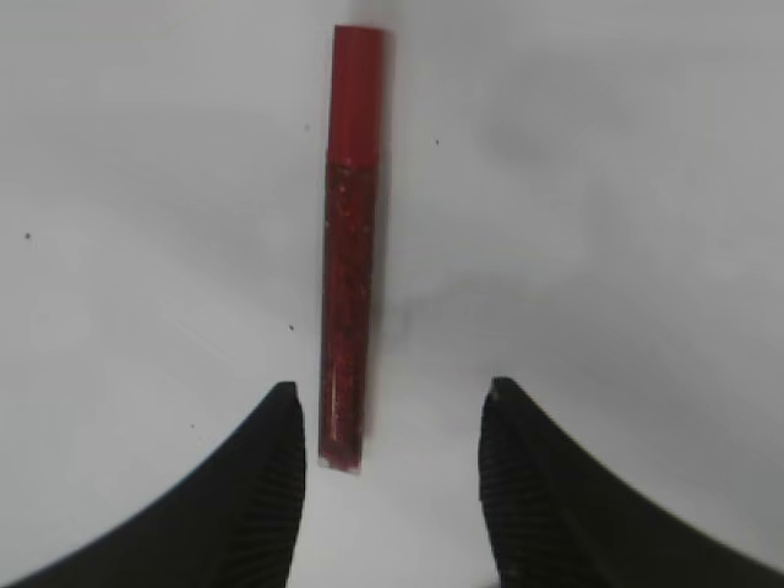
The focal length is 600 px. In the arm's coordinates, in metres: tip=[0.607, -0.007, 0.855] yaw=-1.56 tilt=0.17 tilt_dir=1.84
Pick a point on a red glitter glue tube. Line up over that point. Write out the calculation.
Red glitter glue tube: at (346, 245)
Spot straight below the gripper: (418, 262)
Offset right in the image ≈ -0.019 m
Offset up in the image ≈ 0.010 m
Image right, in the arm's axes = (cos(yaw), sin(yaw)) = (cos(-1.56), sin(-1.56)) = (0.011, -1.000)
Image up, in the arm's axes = (-sin(yaw), cos(yaw)) = (1.000, 0.011)
Move = offset right · image right + offset up · image up = -0.019 · (0.011, -1.000) + 0.010 · (1.000, 0.011) = (0.010, 0.019) m
Goal = tip + move = (0.607, -0.007) + (0.010, 0.019) = (0.617, 0.012) m
Distance to move = √(0.010² + 0.019²) = 0.021 m
Lined up before the move (within 0.02 m)? 0.021 ≥ 0.02, so no
